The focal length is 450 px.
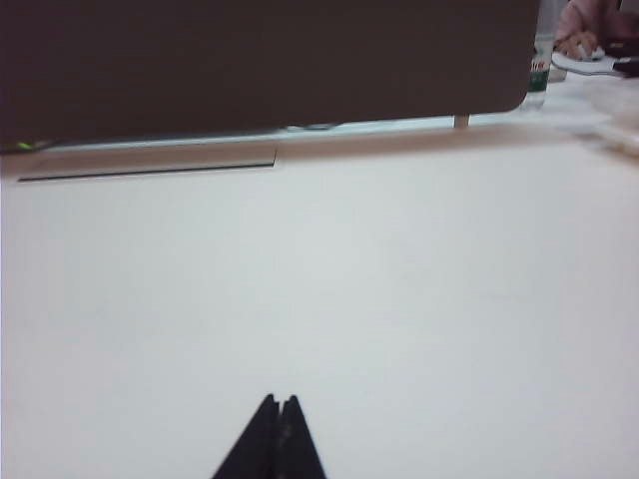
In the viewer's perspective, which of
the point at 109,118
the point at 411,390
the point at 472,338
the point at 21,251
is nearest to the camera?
the point at 411,390

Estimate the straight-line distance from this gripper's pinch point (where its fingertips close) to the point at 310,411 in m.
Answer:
0.19

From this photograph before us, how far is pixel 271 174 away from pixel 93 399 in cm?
39.0

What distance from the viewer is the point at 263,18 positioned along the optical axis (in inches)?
25.77

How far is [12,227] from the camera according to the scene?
1.709 feet

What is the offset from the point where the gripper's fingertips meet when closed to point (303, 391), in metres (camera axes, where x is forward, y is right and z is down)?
(0.194, -0.005, 0.061)

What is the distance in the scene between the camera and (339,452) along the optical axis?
0.823 ft

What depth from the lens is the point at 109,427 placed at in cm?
27.3

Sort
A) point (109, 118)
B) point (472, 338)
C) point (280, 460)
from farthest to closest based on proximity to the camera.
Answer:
point (109, 118) > point (472, 338) > point (280, 460)

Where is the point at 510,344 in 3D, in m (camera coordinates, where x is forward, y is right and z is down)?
(0.316, 0.129, 0.074)

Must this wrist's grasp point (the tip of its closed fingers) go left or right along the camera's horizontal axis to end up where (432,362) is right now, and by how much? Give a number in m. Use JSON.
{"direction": "right", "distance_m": 0.081}

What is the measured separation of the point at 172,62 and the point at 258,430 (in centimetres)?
70.2

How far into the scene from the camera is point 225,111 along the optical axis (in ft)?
2.38

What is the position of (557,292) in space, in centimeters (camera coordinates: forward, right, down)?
(36.3, 18.5, 4.4)

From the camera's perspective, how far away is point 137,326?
35.4cm

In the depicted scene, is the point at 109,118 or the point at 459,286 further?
the point at 109,118

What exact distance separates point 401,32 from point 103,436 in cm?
62.8

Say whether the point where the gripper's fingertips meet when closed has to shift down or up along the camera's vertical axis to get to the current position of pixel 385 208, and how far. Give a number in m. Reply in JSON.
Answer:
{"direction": "up", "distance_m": 0.071}

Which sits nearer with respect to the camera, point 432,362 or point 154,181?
point 432,362

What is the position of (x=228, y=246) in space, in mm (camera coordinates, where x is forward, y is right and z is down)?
(456, -98, 9)

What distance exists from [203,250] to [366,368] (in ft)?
0.73

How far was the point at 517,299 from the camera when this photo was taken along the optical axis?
0.36m

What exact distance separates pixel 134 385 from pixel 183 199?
1.002 feet

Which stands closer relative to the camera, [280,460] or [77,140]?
[280,460]

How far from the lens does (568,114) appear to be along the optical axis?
2.595 feet

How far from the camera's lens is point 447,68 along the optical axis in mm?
697

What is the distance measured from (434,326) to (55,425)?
10.11 inches
